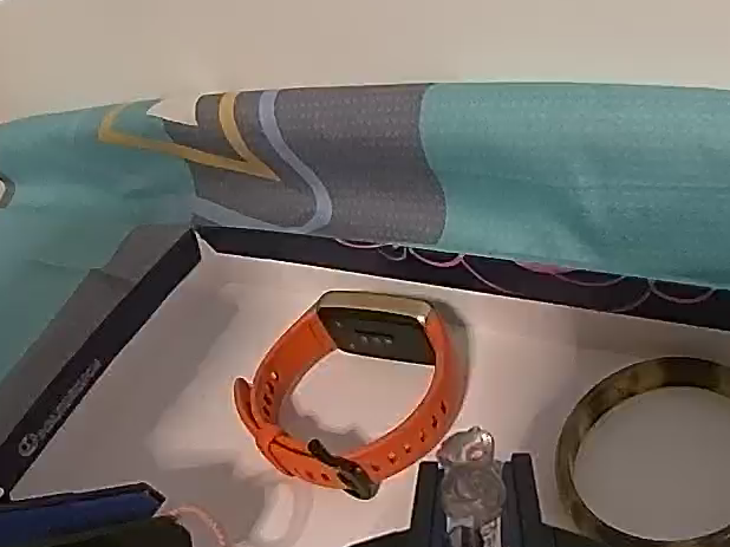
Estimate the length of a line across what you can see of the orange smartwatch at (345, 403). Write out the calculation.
Actual size ≈ 6.7 cm
Edge pixels: (279, 470), (438, 311)
Size in pixels = √((438 − 279)² + (470 − 311)²) = 225 px
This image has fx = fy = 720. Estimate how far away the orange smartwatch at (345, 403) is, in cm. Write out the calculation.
Distance = focal length × actual size ÷ size in pixels = 720 × 6.7 ÷ 225 = 21.4 cm
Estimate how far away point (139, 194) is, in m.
0.41
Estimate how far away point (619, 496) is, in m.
0.18
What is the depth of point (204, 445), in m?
0.23
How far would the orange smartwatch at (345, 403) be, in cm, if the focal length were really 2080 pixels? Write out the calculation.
Distance = focal length × actual size ÷ size in pixels = 2080 × 6.7 ÷ 225 = 61.9 cm
